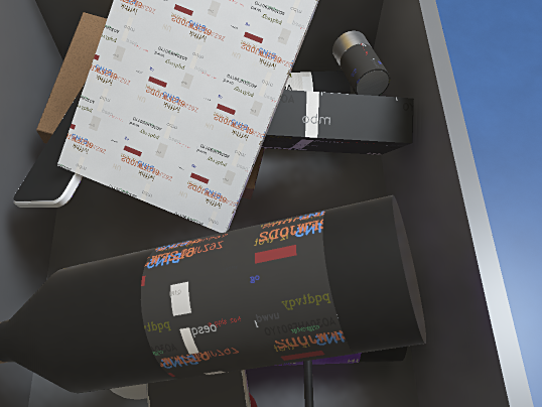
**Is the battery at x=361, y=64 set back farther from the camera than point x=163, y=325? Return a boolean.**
True

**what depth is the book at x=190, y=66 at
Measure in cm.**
45.6 cm

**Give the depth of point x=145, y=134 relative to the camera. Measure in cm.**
46.4 cm

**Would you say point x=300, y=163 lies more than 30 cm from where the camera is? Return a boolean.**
True

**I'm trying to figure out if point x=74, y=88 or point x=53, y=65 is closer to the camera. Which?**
Point x=74, y=88

